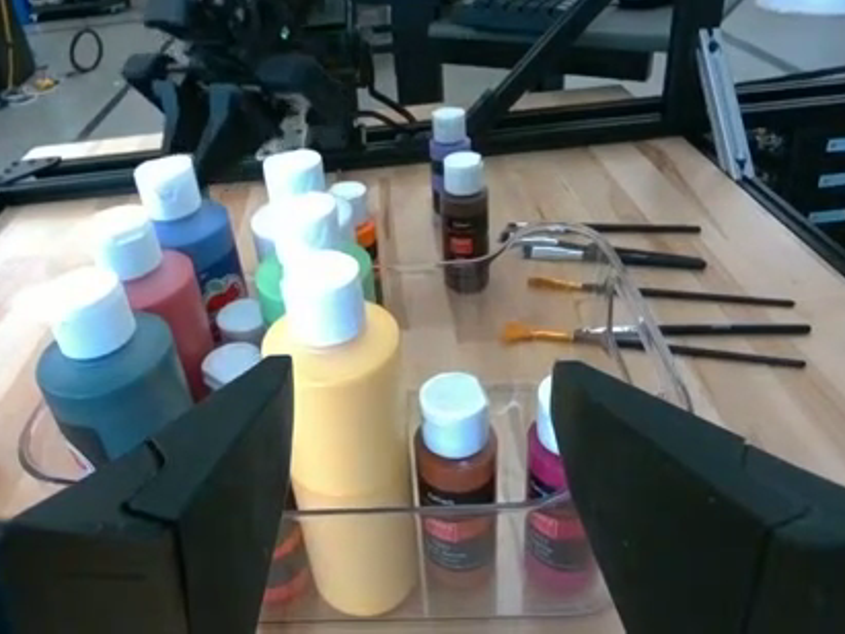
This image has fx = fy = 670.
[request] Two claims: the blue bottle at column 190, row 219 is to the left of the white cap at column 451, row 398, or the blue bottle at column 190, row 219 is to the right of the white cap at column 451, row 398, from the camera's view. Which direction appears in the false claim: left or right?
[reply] Right.
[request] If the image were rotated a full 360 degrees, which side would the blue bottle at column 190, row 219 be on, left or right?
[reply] Left.
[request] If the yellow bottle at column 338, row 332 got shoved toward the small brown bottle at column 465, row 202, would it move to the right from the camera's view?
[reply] Yes.
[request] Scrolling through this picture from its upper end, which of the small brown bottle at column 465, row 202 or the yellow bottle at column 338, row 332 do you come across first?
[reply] The small brown bottle.
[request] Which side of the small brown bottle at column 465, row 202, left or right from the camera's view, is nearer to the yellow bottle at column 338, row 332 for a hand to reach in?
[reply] Left.
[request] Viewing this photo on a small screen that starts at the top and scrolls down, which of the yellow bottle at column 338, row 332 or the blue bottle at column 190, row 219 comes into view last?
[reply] The yellow bottle.
